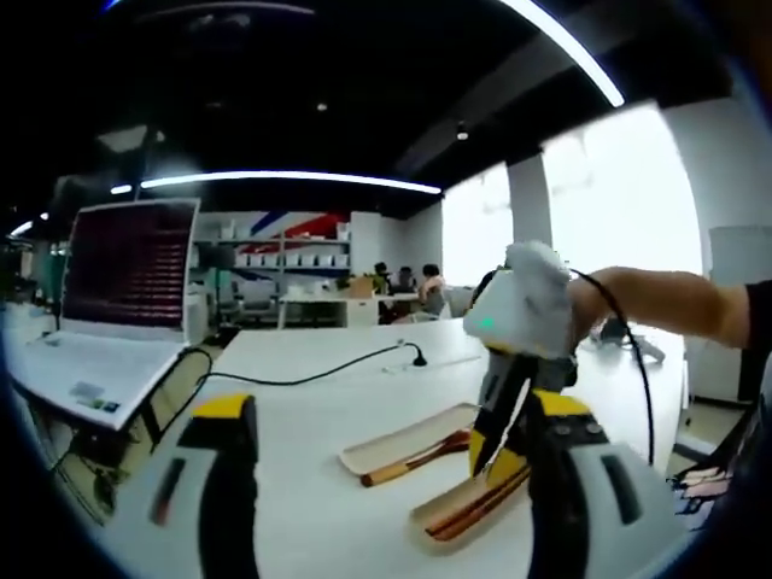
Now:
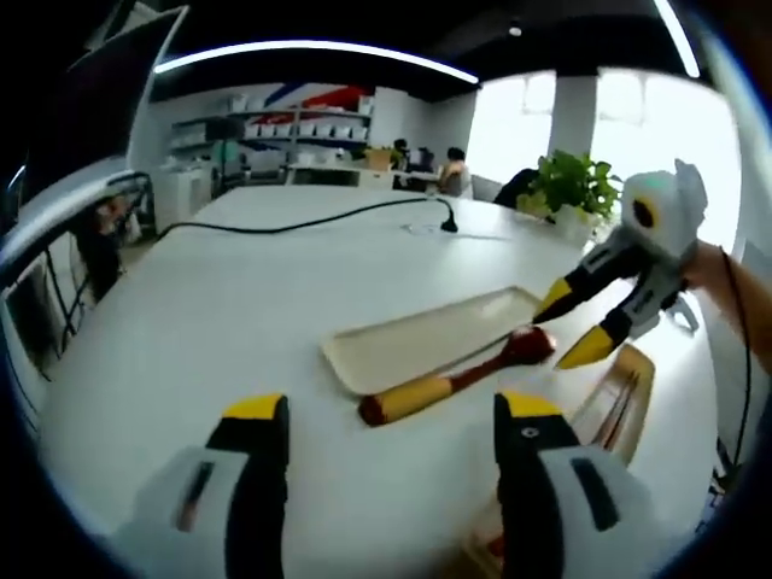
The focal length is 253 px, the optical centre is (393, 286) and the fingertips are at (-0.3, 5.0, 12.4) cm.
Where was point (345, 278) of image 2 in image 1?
[346, 417]
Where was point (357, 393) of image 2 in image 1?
[359, 474]
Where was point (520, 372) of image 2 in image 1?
[455, 455]
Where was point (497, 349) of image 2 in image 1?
[440, 445]
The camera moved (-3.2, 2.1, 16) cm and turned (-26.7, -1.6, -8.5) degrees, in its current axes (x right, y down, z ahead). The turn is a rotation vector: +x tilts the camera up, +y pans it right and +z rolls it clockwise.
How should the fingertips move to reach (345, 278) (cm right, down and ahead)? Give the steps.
Match in image 1: (346, 417)
Lens distortion: too large to triangulate
Depth ≈ 25.6 cm
Right of the camera = (x - centre x) · depth / focal length = (345 - 393) · 25.6 / 253 = -4.9 cm
Down from the camera = (y - centre y) · depth / focal length = (278 - 286) · 25.6 / 253 = -0.8 cm
From the fingertips = (right, down, depth) - fingertips = (-4.9, -0.8, 25.6) - (-0.3, 5.0, 12.4) = (-4.6, -5.8, 13.2) cm
If I closed now, would that point be between the fingertips? no
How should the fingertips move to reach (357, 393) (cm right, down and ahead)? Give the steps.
Match in image 1: (359, 474)
Lens distortion: too large to triangulate
Depth ≈ 13.0 cm
Right of the camera ≈ -2.0 cm
Down from the camera ≈ 5.9 cm
From the fingertips = (right, down, depth) - fingertips = (-2.0, 5.9, 13.0) - (-0.3, 5.0, 12.4) = (-1.7, 0.9, 0.6) cm
If I closed now, would that point be between the fingertips? maybe
